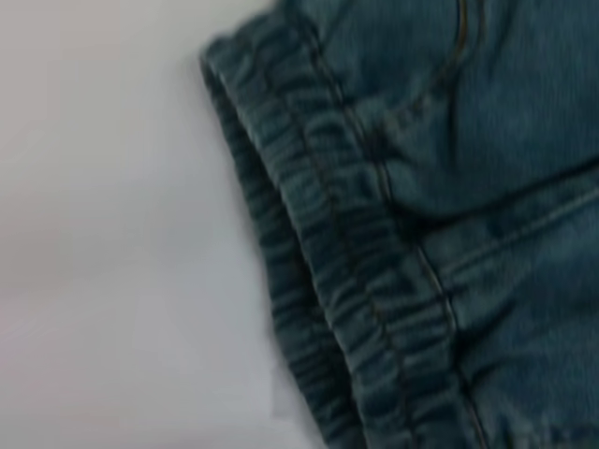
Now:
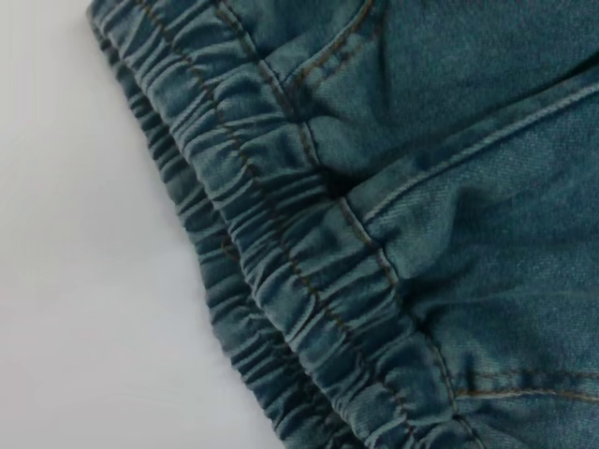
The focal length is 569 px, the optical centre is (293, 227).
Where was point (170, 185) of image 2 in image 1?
[252, 204]
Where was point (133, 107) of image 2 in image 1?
[226, 134]
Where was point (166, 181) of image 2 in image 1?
[248, 199]
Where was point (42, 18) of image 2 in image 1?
[157, 54]
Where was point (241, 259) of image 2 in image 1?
[314, 279]
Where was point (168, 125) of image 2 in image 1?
[260, 153]
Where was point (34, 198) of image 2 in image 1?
[128, 206]
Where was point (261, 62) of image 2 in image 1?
[347, 109]
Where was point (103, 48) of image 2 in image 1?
[209, 84]
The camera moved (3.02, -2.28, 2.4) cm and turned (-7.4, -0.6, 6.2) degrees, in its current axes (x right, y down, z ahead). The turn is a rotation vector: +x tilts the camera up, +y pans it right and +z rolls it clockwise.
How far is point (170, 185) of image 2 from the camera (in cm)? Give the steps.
In image 1: (252, 204)
Lens distortion: small
Corrected for the turn = (252, 204) rotated by (7.4, 0.6, -6.2) degrees = (251, 134)
Parallax in x = 251 − 170 = 81 px
Pixels from centre = 251 − 293 = -42 px
Depth = (focal length × move right − pixels from centre × move ahead) ÷ parallax = (569 × 3.02 − (-42) × 2.4) ÷ 81 = (1718.38 − (-100.8)) ÷ 81 = 1819.18 ÷ 81 = 22.5 cm
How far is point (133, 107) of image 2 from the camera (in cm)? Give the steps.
In image 1: (226, 134)
Lens distortion: small
Corrected for the turn = (226, 134) rotated by (7.4, 0.6, -6.2) degrees = (216, 65)
Parallax in x = 216 − 133 = 83 px
Pixels from centre = 216 − 293 = -77 px
Depth = (focal length × move right − pixels from centre × move ahead) ÷ parallax = (569 × 3.02 − (-77) × 2.4) ÷ 83 = (1718.38 − (-184.8)) ÷ 83 = 1903.18 ÷ 83 = 22.9 cm
